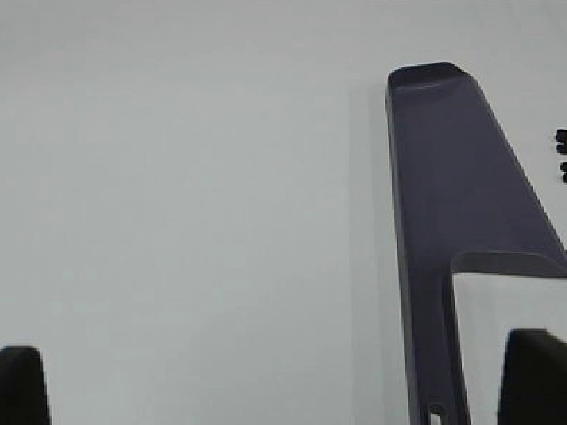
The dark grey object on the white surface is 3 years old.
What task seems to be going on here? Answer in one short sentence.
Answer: The gripper is open near the dark grey object, perhaps to handle it, but the exact task isn't clear.
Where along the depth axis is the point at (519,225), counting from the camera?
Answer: 45.3 cm
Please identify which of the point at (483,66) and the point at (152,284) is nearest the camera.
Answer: The point at (152,284)
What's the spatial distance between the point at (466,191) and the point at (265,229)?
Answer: 13.6 cm
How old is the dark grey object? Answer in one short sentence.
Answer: The dark grey object is 3 years old.
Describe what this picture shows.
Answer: A plain white surface with a long dark grey, raised-edge object on the right, a few small black things at the right edge, and black gripper fingers in the bottom corners.
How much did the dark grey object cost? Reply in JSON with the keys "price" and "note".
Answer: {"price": null, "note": "The price can't be told from the photo."}
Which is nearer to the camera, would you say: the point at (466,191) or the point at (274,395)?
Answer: The point at (274,395)
